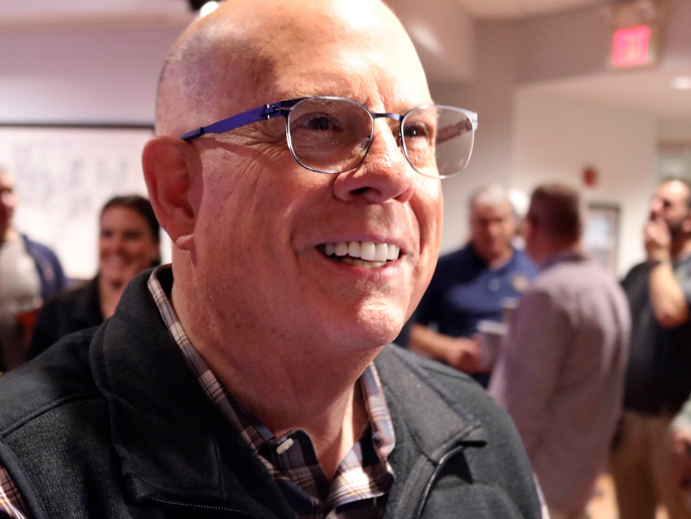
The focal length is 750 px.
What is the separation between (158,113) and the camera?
1071mm

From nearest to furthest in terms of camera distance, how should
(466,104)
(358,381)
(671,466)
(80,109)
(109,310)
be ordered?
1. (358,381)
2. (109,310)
3. (671,466)
4. (80,109)
5. (466,104)

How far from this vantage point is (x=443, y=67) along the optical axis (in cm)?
556

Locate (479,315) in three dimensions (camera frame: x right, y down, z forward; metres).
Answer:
(0.60, 0.25, 3.42)

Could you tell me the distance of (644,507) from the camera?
11.4 ft

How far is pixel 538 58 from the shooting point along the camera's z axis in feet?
19.2

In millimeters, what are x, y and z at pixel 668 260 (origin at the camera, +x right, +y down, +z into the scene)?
(1448, 5, 3465)

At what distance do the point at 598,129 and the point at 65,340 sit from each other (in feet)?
21.3

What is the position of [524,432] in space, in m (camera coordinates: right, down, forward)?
(0.67, 0.65, 2.87)

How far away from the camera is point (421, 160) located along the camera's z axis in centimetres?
102

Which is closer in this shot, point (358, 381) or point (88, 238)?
point (358, 381)

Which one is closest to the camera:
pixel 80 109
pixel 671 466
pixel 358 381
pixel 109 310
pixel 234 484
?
pixel 234 484

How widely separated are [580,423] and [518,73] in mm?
3734

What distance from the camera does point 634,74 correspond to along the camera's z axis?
5.34 meters

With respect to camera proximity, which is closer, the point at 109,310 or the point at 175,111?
the point at 175,111

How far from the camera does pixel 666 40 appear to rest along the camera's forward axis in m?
4.76

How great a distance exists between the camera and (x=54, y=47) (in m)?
4.23

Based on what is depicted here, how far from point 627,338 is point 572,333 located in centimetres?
27

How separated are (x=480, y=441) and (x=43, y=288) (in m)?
2.84

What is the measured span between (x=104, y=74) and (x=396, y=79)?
358 cm

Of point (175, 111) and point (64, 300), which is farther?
point (64, 300)

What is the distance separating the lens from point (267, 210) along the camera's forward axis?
36.0 inches

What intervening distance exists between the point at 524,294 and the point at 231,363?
210 centimetres
